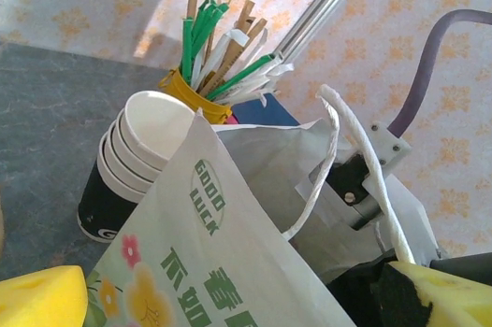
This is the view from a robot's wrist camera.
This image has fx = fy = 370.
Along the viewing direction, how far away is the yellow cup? Close to 51.0 centimeters.
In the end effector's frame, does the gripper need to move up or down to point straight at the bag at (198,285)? Move down.
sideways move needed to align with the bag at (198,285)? From here, 1.7 centimeters left.
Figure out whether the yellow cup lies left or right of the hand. Confirmed: left.
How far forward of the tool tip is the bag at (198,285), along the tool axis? 7.1 centimeters in the pointing direction.
